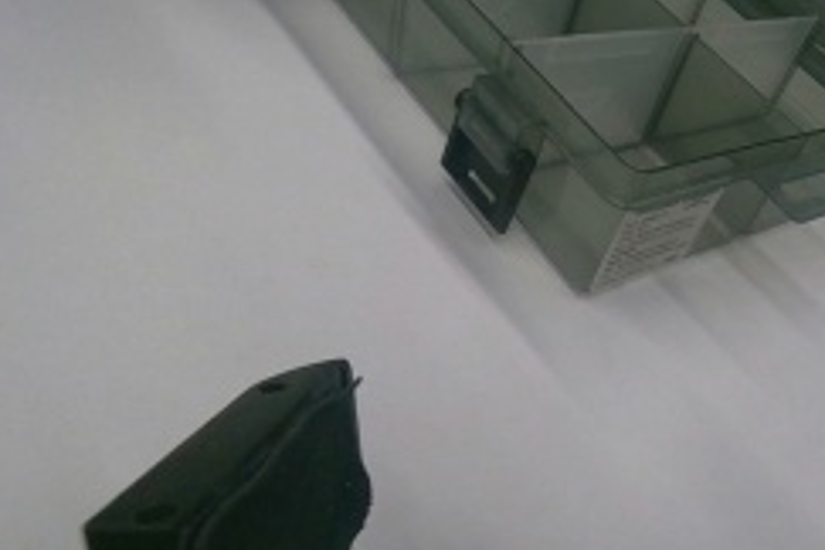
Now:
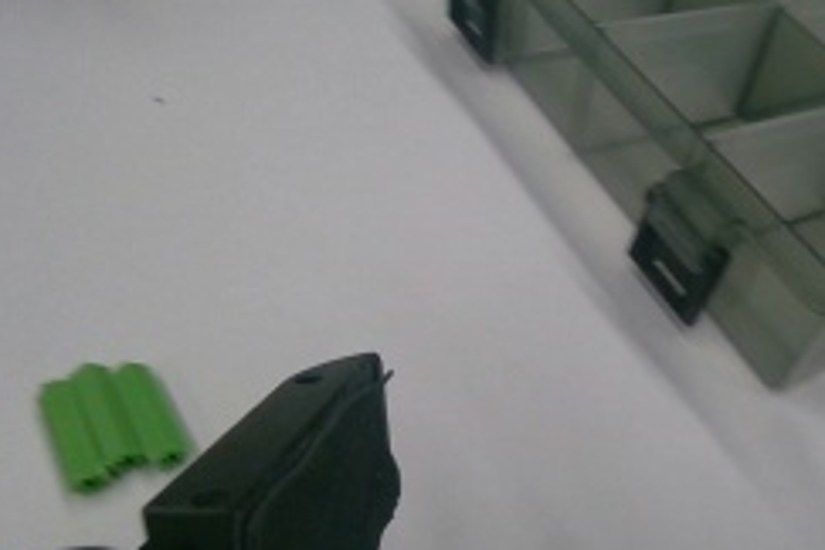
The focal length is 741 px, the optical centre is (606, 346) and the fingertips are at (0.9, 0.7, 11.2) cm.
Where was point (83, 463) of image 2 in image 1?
out of view
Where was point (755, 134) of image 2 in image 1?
[564, 47]
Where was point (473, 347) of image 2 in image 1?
[276, 243]
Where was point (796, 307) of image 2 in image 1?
[596, 203]
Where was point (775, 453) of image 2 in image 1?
[587, 350]
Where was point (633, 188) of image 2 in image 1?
[447, 102]
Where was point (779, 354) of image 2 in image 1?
[585, 258]
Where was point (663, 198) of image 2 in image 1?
[471, 102]
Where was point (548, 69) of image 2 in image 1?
out of view
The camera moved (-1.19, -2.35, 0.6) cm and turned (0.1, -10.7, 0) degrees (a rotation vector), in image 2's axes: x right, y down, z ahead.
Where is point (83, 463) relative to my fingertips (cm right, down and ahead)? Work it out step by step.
Same point in image 1: out of view, so can't triangulate
Depth by eye ≈ 13.4 cm
Right of the camera = (x − centre x) × depth ÷ focal length = (83 − 606) × 13.4 ÷ 741 = -9.5 cm
Down from the camera = (y − centre y) × depth ÷ focal length = (463 − 346) × 13.4 ÷ 741 = 2.1 cm
Offset = (right, down, depth) − fingertips = (-9.5, 2.1, 13.4) − (0.9, 0.7, 11.2) = (-10.4, 1.4, 2.2) cm
Between the fingers? no
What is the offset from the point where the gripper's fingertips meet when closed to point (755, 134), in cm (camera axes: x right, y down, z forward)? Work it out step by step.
Same point in image 1: (564, 47)
Lens distortion: small
Corrected for the turn = (564, 47) rotated by (-0.1, 10.7, 0) degrees = (703, 46)
Parallax in y = 46 − 134 = -88 px
Pixels from centre = 46 − 346 = -300 px
Depth = (focal length × move down − pixels from centre × move ahead) ÷ parallax = (741 × (-2.35) − (-300) × 0.6) ÷ (-88) = (-1741.35 − (-180)) ÷ (-88) = -1561.35 ÷ (-88) = 17.7 cm
Right of the camera = (x − centre x) × depth ÷ focal length = (755 − 606) × 17.7 ÷ 741 = 3.6 cm
Down from the camera = (y − centre y) × depth ÷ focal length = (134 − 346) × 17.7 ÷ 741 = -5.1 cm
Offset = (right, down, depth) − fingertips = (3.6, -5.1, 17.7) − (0.9, 0.7, 11.2) = (2.7, -5.8, 6.5) cm
Between the fingers? no
